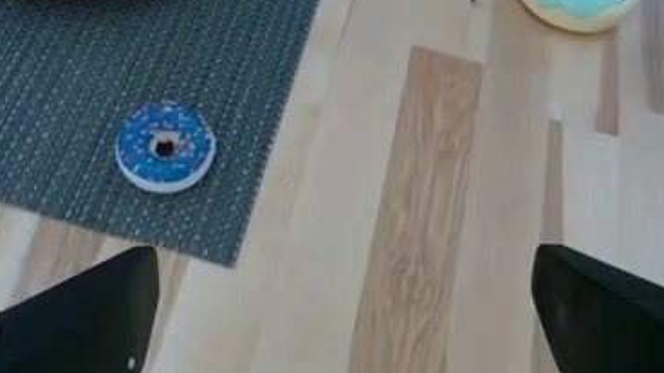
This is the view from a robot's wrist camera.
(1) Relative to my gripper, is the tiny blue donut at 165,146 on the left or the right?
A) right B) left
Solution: B)
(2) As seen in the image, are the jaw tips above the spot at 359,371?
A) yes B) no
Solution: A)
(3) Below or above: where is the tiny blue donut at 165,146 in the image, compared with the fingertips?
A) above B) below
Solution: A)
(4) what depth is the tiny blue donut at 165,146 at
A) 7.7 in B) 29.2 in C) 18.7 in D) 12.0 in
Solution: D)
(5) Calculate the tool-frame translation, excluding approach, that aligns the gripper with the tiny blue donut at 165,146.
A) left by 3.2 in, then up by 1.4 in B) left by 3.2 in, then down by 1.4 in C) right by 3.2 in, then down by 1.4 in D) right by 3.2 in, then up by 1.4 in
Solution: B)
